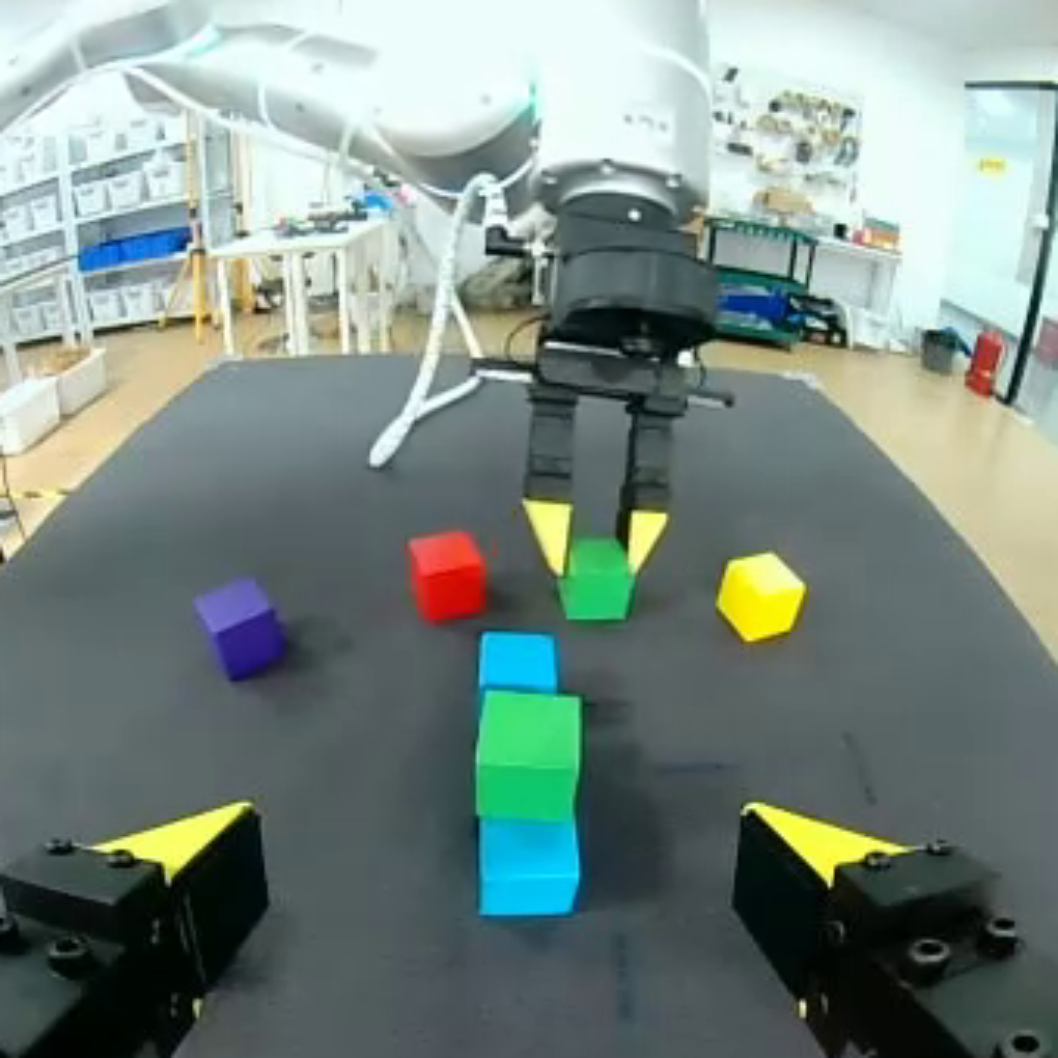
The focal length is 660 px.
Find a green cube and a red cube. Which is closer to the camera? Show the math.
Green cube: pixel (527, 732), depth ≈ 19.2 cm
Red cube: pixel (446, 561), depth ≈ 31.4 cm
Comparison: 19.2 < 31.4
Answer: green cube
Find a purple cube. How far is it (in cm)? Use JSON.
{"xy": [244, 630], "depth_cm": 27.3}
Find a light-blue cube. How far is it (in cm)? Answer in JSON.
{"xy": [527, 857], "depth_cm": 18.9}
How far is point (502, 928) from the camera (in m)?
0.196
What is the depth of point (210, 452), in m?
0.471
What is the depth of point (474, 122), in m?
0.283
